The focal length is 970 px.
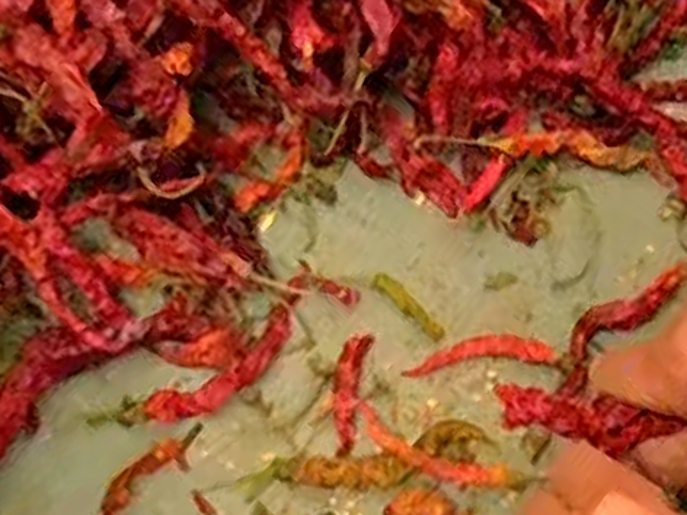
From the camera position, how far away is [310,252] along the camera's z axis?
44.9cm

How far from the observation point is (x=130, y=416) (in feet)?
1.393

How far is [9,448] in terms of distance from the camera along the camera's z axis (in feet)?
1.385

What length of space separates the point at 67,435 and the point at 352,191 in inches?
6.53

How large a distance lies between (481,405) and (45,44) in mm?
233

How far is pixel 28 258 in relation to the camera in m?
0.419

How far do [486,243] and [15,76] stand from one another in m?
0.213

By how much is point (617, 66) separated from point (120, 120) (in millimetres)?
225

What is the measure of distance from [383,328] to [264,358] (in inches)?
2.13

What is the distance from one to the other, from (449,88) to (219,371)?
164 millimetres

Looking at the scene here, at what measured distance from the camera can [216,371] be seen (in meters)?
0.429

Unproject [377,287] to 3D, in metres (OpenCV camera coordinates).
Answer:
(0.015, 0.013, 0.436)

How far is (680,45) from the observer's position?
464 millimetres

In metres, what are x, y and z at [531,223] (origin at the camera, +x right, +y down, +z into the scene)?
(0.087, -0.016, 0.444)

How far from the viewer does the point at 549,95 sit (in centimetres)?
44.8

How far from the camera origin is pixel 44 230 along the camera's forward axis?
1.382ft

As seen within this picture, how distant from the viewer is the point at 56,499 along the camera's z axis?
41.5 cm

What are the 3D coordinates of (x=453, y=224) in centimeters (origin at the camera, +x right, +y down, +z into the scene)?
(5.1, -1.5, 44.6)

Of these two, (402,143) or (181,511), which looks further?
(402,143)
